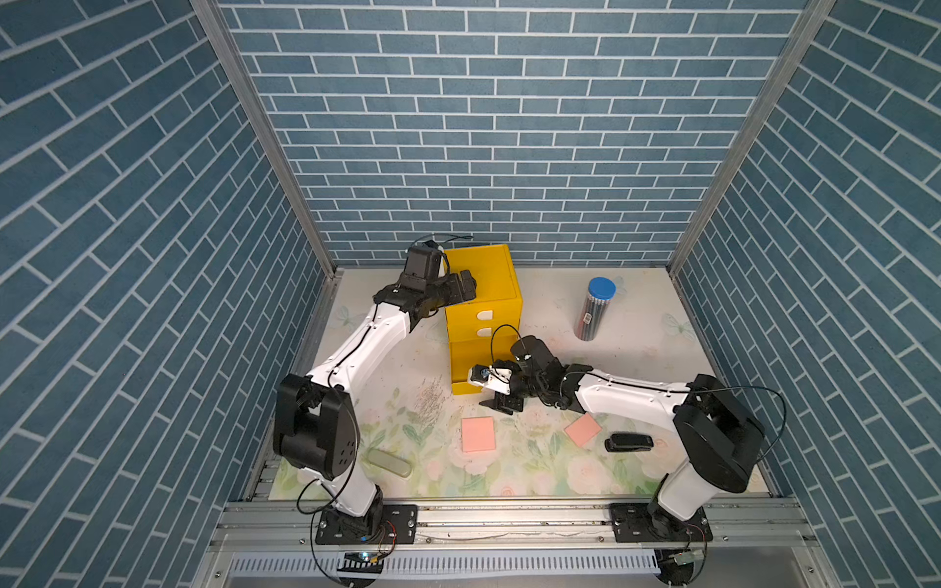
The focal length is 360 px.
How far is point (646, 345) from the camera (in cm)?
104.9
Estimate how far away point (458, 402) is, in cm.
92.9
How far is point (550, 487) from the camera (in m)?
0.814
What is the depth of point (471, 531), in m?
0.746
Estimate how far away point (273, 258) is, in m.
0.957
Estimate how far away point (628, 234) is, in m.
1.175
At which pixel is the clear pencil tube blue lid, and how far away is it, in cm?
(601, 289), 91.9 cm
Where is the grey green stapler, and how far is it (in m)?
(388, 462), 0.806 m
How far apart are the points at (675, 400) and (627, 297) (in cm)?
70.5
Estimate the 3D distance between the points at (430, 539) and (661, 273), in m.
1.061
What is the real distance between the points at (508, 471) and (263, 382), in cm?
64.7
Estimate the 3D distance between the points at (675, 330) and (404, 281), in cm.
83.4
